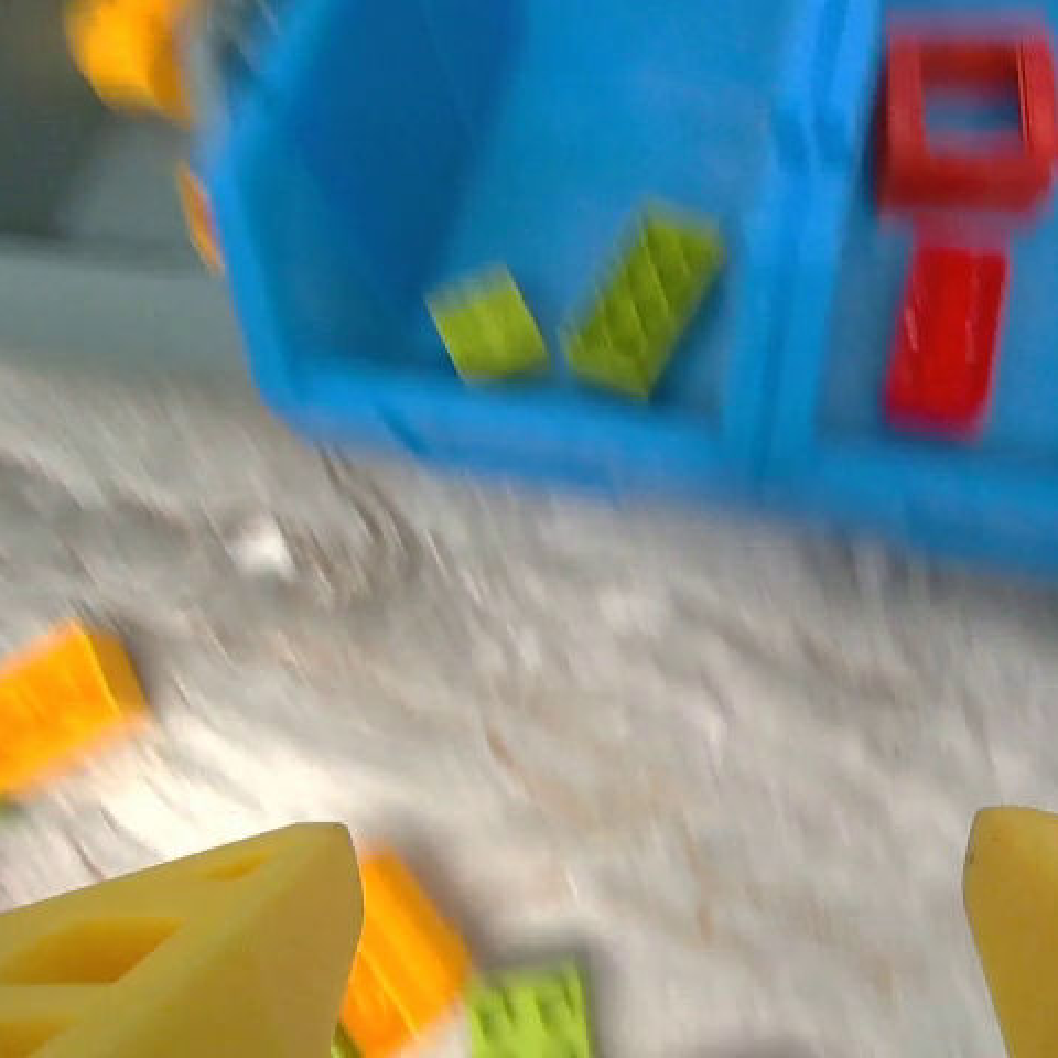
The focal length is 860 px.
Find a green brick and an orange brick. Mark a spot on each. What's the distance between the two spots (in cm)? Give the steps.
Green brick: at (620, 347), depth ≈ 29.2 cm
Orange brick: at (62, 695), depth ≈ 26.6 cm
Difference across the image ≈ 20.7 cm
Depth difference = 29.2 − 26.6 = 2.6 cm
Straight-line distance = √(difference across the image² + depth difference²) = √(20.7² + 2.6²) = 20.9 cm
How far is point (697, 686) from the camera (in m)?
0.27
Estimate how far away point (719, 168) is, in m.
0.34
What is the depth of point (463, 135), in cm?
34.1
